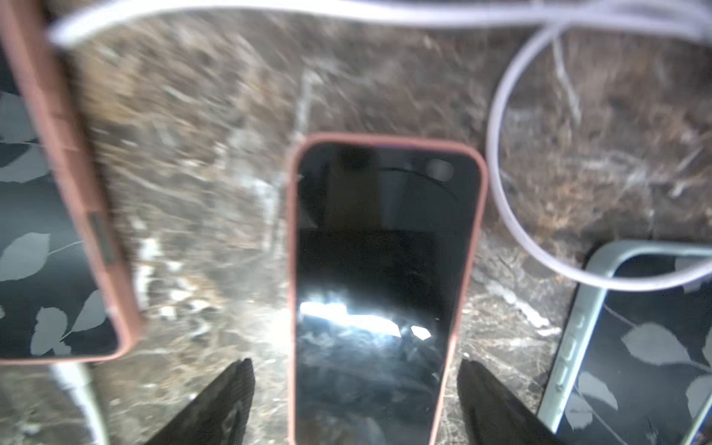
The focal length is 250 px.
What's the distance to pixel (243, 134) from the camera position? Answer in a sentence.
In this image, the depth of pixel (243, 134) is roughly 9.9 centimeters.
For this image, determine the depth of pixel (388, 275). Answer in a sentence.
From the viewpoint of this photo, pixel (388, 275) is 10.7 centimeters away.
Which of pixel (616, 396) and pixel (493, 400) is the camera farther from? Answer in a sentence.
As for pixel (616, 396) and pixel (493, 400), the farther away is pixel (616, 396).
